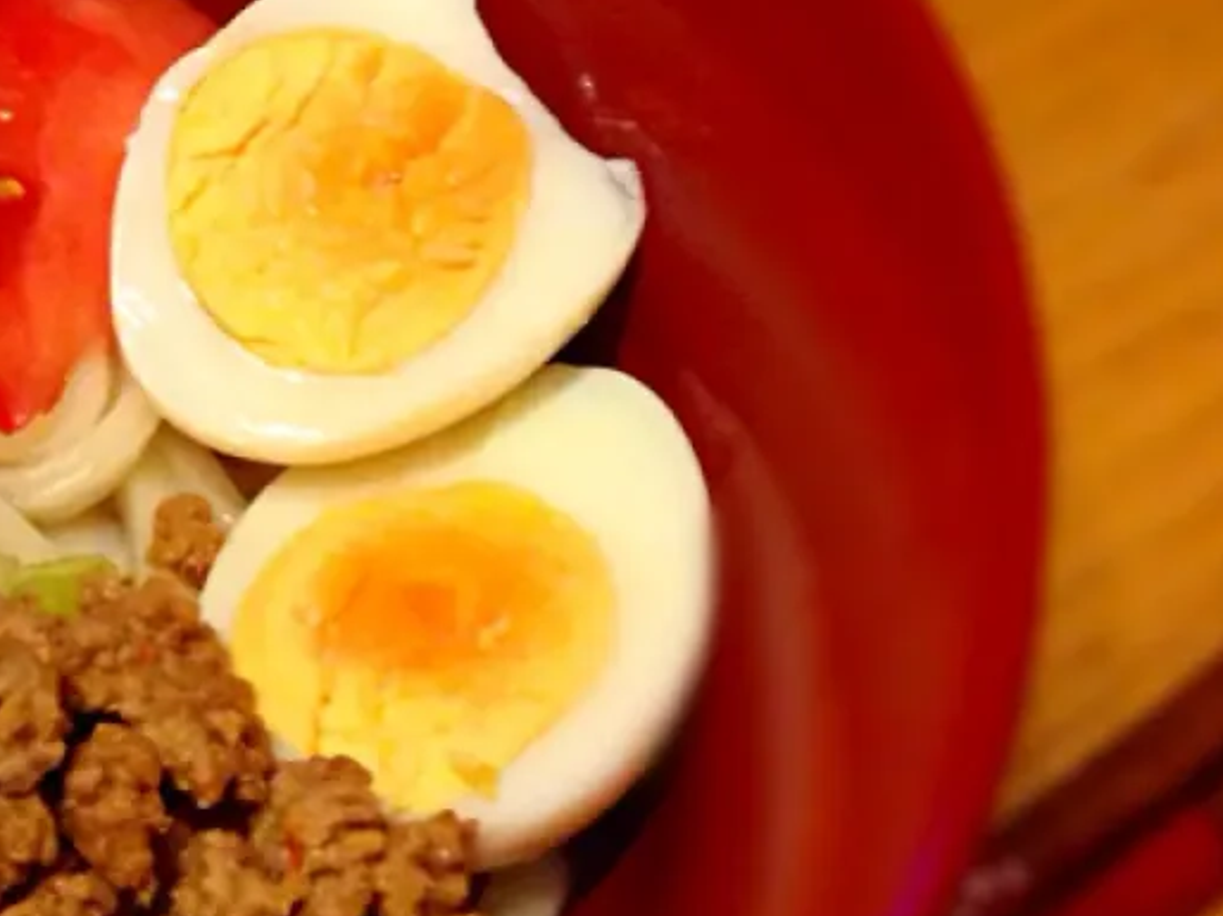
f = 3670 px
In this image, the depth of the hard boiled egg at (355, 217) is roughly 0.339 metres.
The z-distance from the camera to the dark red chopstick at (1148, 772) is 0.337 metres.
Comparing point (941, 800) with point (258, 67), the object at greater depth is point (258, 67).
